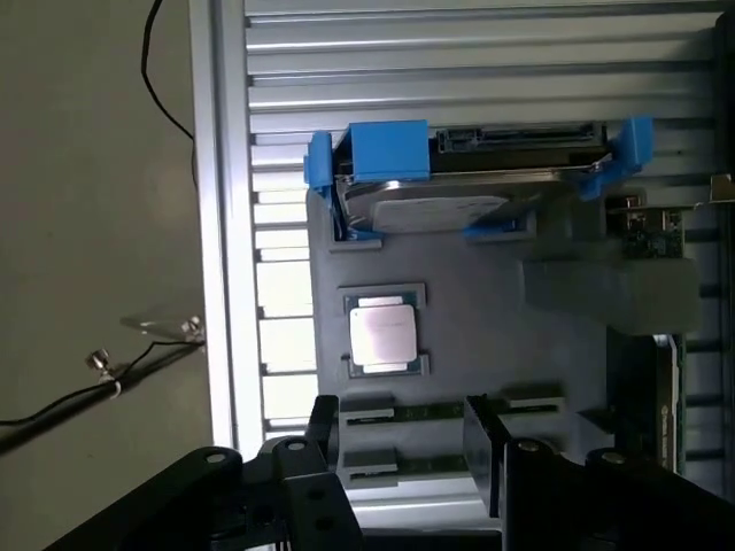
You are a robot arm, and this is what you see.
From the viewpoint of this shot, is the spot at pixel column 298, row 71 under 10 centimetres away?
no
How far is the tray seen at column 482, row 346 away from the cpu seen at column 381, row 335? A rough figure will do. Say it as you would aloud.
seven centimetres
Is the spot at pixel column 521, row 373 more remote from the camera than the spot at pixel column 587, row 274?
yes
Tell me the distance from the viewpoint to the tray seen at column 482, row 346. A rough figure will do. Say it as you would aloud.
thirty centimetres
Can you tell how far the cpu seen at column 381, row 335 is from the camera? A rough figure will do. Say it as you would aloud.
twenty-nine centimetres
